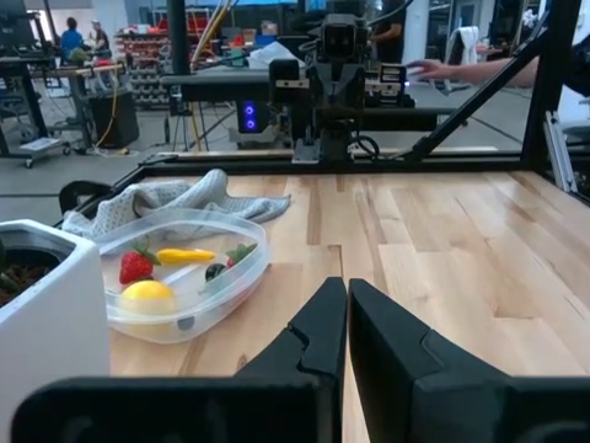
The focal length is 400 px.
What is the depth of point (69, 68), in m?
4.316
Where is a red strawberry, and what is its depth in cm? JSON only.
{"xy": [138, 260], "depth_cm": 44.5}
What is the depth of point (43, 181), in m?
3.559
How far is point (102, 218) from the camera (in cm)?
50.9
